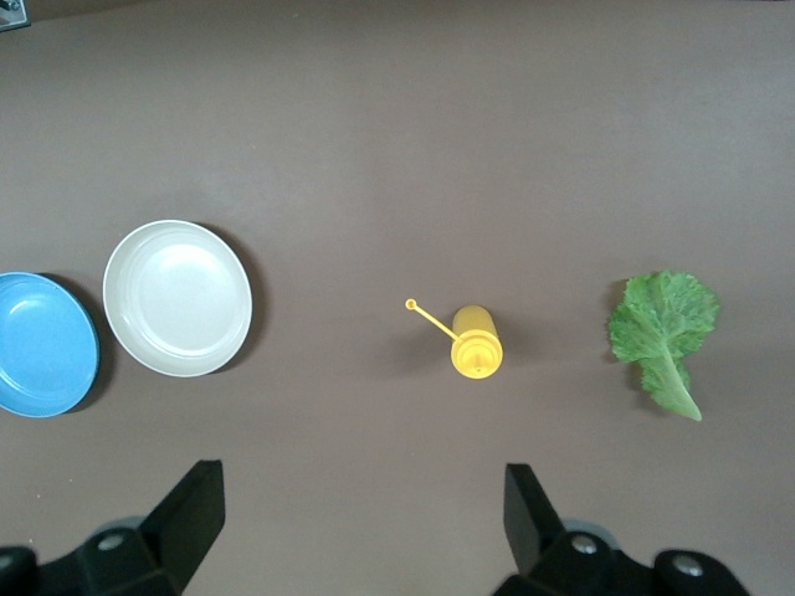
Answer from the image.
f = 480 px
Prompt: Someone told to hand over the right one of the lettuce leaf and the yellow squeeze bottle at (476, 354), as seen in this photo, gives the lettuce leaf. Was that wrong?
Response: no

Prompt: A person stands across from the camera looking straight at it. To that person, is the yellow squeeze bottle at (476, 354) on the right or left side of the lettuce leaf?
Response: right

